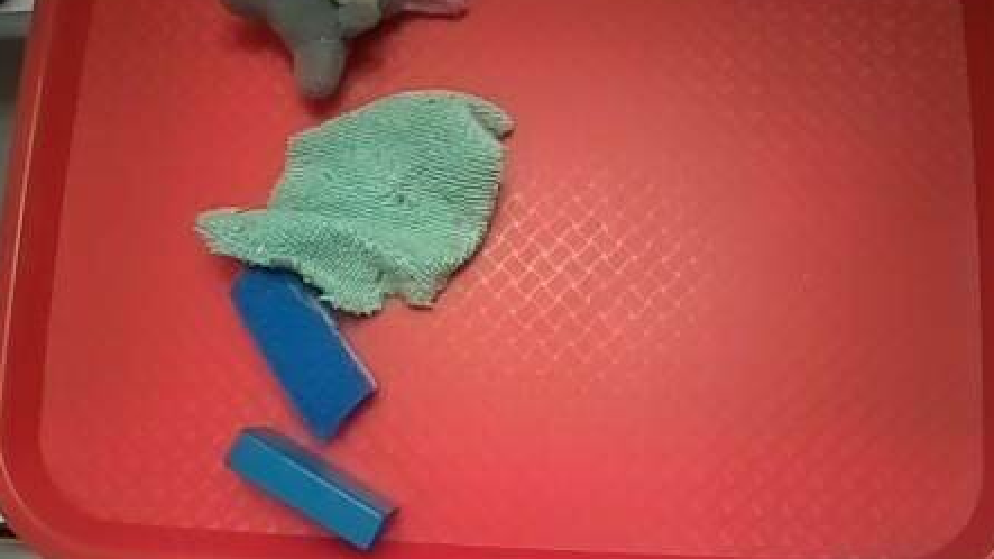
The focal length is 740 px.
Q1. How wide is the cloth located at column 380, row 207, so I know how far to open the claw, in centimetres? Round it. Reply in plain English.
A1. The width across the cloth located at column 380, row 207 works out to 9 cm.

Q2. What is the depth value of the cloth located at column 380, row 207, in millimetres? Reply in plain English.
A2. Measured from the camera, the cloth located at column 380, row 207 is 290 mm away.

